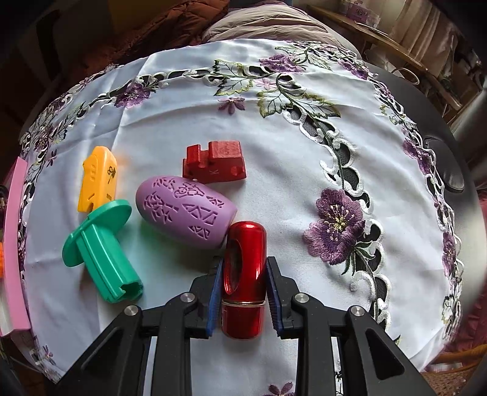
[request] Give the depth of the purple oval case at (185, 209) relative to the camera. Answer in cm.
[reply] About 10.9 cm.
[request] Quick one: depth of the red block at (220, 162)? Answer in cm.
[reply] Roughly 12.2 cm.
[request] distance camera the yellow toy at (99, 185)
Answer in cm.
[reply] About 11.7 cm from the camera.
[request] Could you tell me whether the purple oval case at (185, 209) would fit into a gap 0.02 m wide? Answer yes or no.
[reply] No.
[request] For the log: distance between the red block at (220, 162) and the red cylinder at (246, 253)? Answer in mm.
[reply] roughly 61 mm
